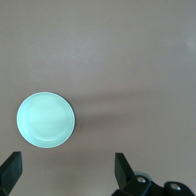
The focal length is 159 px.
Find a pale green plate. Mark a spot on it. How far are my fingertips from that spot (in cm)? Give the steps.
Where the fingertips would meet: pixel (69, 156), depth ≈ 16.4 cm
Pale green plate: pixel (45, 119), depth ≈ 56.1 cm
Ahead = object depth - fingertip depth = 56.1 - 16.4 = 39.7 cm
Right of the fingertips ≈ -11.2 cm
Down from the fingertips ≈ 1.6 cm
Total distance = √(ahead² + right² + down²) = √(39.7² + (-11.2)² + 1.6²) = 41.3 cm
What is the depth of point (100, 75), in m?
0.541
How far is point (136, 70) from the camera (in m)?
0.538
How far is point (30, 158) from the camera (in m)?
0.590
